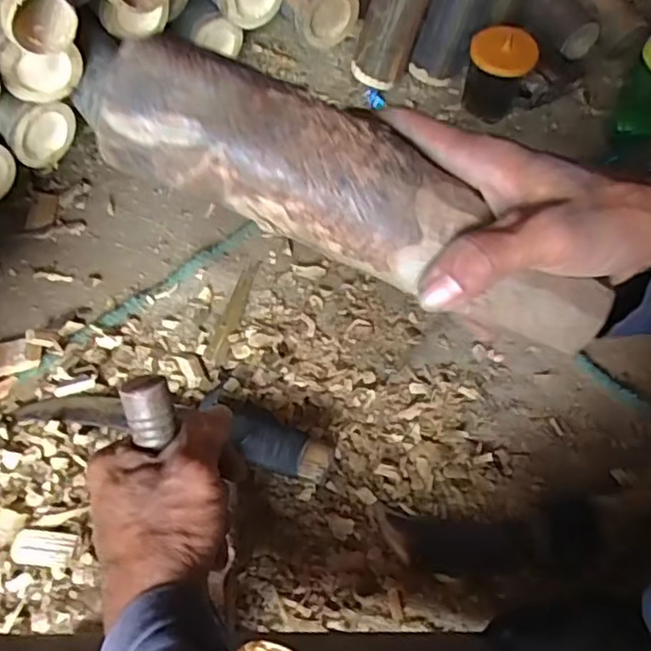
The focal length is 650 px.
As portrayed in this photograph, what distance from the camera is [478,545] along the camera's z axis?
552 millimetres

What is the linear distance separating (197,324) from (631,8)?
0.688m

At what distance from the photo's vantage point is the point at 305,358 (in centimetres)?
64.5

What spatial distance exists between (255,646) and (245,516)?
0.144 m

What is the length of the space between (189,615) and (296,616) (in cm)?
25.9

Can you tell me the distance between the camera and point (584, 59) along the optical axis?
0.869 meters

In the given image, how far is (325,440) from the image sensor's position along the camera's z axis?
58.5 centimetres

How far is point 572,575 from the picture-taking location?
535mm

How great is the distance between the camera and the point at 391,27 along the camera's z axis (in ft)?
2.478

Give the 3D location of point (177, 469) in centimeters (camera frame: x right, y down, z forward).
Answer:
(-7.5, 7.2, 32.5)

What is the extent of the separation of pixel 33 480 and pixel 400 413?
0.335 metres

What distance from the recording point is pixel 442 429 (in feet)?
1.995

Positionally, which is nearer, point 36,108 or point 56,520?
point 56,520

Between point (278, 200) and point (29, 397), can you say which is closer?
point (278, 200)

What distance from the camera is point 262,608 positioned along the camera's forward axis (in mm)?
524

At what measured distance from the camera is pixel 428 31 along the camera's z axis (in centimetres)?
76.1

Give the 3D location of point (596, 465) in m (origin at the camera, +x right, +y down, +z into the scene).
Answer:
(0.250, 0.129, 0.598)

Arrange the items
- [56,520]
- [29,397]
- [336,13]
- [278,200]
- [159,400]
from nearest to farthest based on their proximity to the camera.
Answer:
[278,200]
[159,400]
[56,520]
[29,397]
[336,13]

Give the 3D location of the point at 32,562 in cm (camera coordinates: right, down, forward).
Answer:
(-23.9, 19.3, 52.8)

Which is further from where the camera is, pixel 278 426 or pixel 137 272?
pixel 137 272

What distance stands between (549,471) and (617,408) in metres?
0.096

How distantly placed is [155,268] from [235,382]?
171 millimetres

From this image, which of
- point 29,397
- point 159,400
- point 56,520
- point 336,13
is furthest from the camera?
point 336,13
